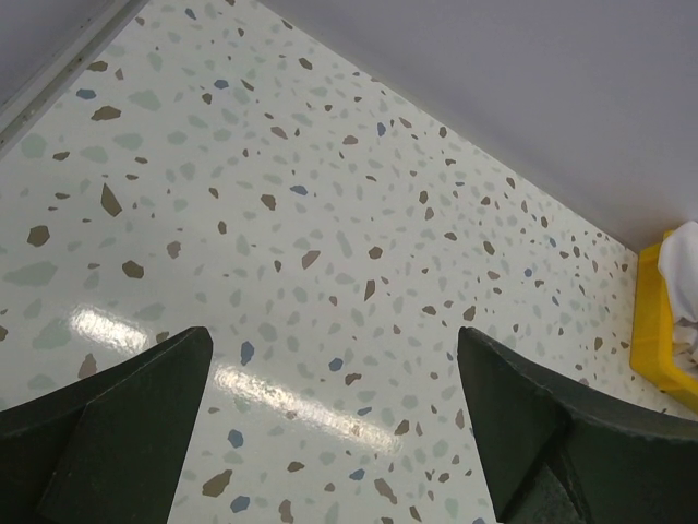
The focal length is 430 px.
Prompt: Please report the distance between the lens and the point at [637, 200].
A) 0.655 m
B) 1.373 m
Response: A)

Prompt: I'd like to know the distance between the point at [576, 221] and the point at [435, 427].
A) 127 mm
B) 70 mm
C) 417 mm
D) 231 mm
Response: C)

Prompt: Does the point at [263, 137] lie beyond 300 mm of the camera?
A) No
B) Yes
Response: B)

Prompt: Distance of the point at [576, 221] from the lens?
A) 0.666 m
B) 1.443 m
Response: A)

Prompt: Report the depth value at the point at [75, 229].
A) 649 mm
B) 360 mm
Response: B)

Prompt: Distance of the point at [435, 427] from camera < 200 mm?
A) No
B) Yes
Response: A)

